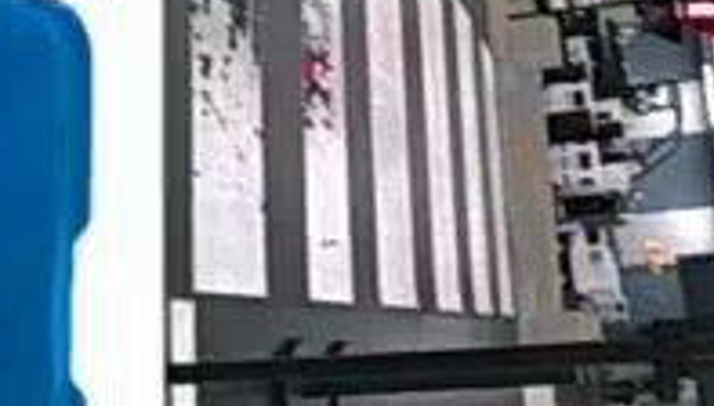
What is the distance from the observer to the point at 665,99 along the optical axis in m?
7.606

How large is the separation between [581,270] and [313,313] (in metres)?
5.653

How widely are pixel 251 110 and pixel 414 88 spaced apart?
1.920 meters

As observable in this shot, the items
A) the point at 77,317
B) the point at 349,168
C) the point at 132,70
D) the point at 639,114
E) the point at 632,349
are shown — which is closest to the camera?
the point at 77,317

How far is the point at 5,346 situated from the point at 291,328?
2.179 metres

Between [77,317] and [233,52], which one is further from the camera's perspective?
[233,52]

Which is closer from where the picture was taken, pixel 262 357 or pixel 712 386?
pixel 712 386

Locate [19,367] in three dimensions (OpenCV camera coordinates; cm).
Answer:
(-16.9, 8.3, 39.9)

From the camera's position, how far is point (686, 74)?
755.5 centimetres

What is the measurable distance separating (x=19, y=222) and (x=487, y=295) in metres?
5.254

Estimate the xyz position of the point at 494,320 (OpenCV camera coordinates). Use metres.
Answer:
(1.000, 0.854, 5.676)

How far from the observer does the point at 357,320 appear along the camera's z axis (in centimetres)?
312.8

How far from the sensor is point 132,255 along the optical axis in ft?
1.897

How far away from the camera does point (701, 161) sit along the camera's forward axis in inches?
294.84

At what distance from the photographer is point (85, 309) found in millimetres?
524

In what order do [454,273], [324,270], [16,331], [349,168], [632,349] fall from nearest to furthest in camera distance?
[16,331] < [632,349] < [324,270] < [349,168] < [454,273]

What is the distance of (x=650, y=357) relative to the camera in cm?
146.1

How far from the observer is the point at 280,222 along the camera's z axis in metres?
2.579

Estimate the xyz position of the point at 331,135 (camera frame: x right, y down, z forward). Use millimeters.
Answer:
(-97, -261, 3076)

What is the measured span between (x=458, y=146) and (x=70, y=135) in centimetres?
475.3

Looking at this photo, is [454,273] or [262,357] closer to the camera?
[262,357]

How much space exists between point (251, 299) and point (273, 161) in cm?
48.2

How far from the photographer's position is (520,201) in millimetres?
6826
